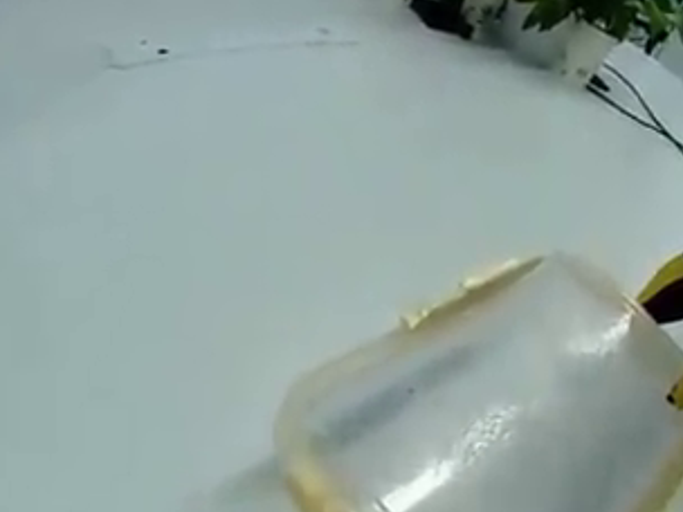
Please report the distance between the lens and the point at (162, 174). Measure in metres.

It's 0.297 m away.

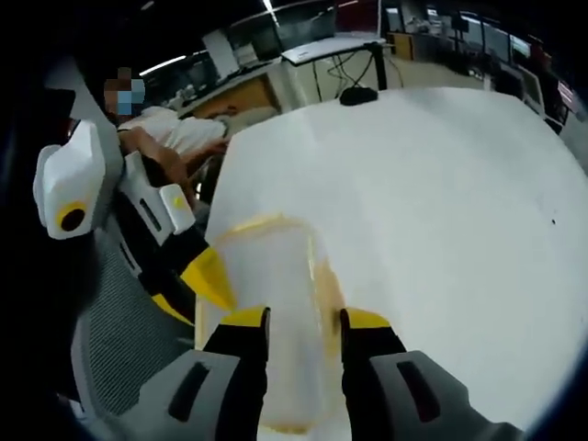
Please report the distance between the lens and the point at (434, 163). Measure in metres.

It's 0.232 m away.

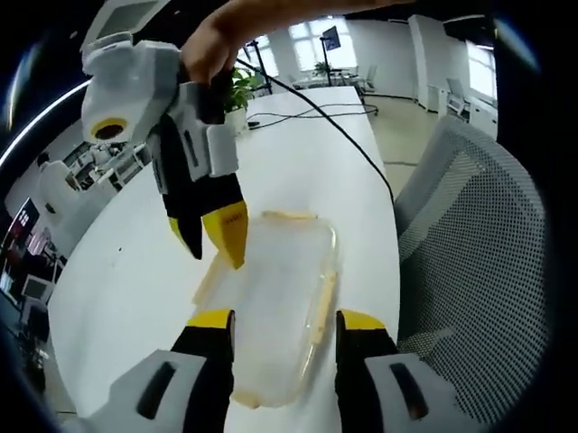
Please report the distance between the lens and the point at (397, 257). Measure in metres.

It's 0.213 m away.

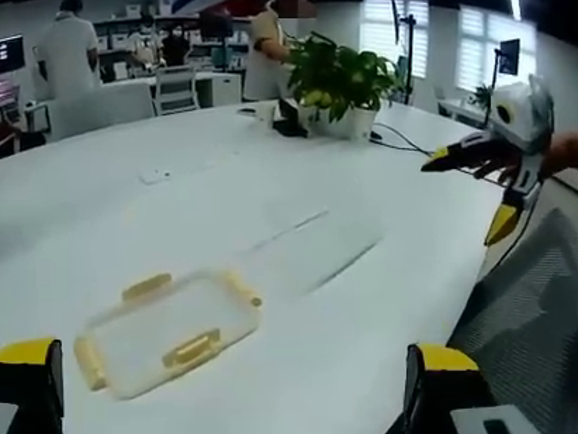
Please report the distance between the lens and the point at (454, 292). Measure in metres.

It's 0.362 m away.

